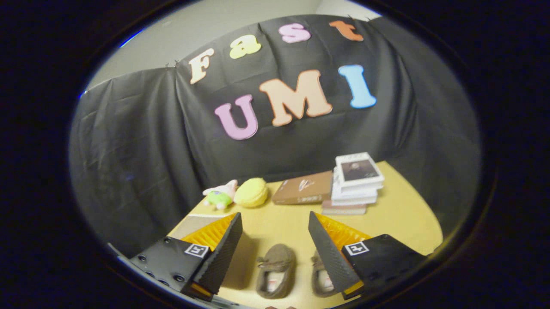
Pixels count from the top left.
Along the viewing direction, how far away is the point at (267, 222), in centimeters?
~53.3 cm
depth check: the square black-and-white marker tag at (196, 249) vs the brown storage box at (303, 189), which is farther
the brown storage box
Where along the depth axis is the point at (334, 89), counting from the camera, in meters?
~0.693 m
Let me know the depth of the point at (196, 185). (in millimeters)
~1109 mm
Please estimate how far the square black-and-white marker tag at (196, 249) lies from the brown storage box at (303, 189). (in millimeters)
~589 mm
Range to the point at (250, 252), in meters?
~0.376 m
